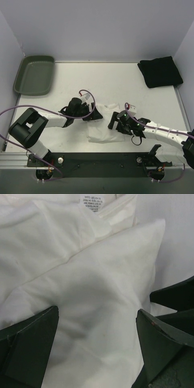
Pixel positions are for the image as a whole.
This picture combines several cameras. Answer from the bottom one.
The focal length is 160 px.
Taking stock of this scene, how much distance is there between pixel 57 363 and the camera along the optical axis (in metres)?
0.15

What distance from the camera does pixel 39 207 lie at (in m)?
0.13

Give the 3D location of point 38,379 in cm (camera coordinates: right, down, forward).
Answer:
(-4.0, 6.0, 10.8)

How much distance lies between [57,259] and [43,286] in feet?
0.10

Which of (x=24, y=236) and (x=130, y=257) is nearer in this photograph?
(x=24, y=236)

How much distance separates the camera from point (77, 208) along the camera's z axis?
0.512 ft

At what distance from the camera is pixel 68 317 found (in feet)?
0.53

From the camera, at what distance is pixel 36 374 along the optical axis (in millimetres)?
105

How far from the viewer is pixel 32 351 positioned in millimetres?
99

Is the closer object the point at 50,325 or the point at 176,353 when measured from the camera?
the point at 176,353

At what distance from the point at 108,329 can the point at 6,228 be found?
14.0 cm

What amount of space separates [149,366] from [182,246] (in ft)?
1.23

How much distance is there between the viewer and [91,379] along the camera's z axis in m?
0.18

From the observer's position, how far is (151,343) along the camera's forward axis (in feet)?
0.33

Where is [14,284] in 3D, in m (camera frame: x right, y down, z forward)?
(-0.065, -0.005, 0.127)

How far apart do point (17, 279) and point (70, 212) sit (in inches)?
3.14

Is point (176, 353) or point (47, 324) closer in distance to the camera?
point (176, 353)
